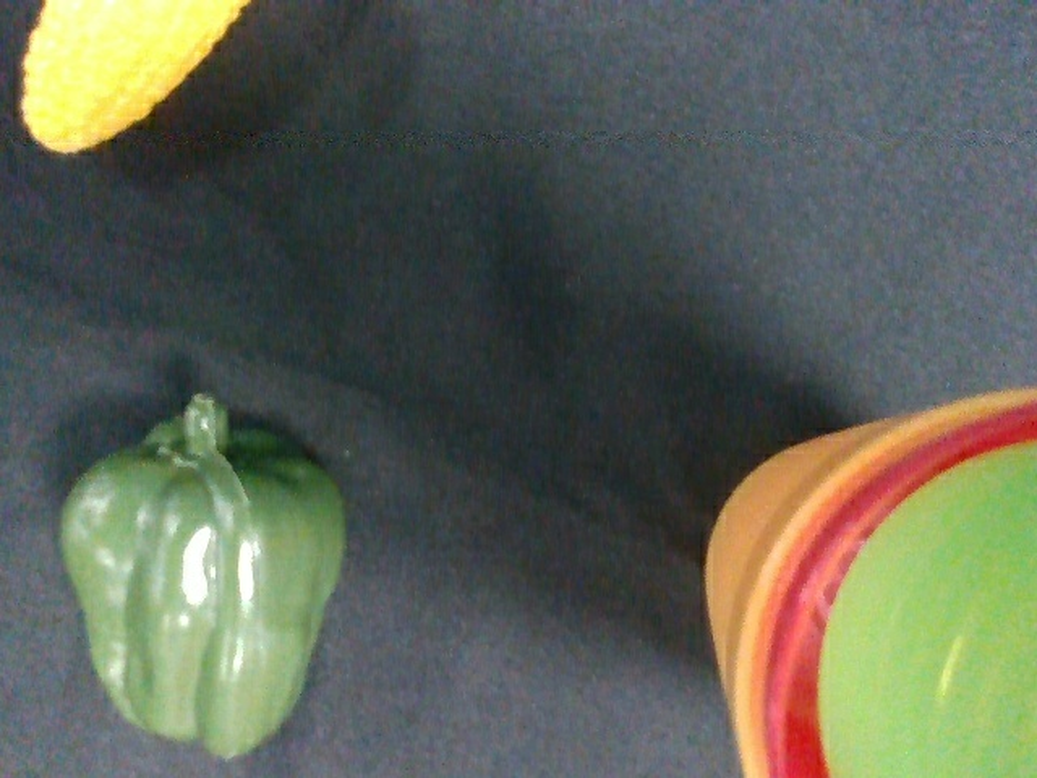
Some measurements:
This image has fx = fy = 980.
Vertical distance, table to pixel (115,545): 3.8 cm
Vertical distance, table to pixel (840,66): 0.0 cm
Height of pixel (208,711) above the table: 3.4 cm
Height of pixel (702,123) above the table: 0.0 cm
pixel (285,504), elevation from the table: 3.7 cm
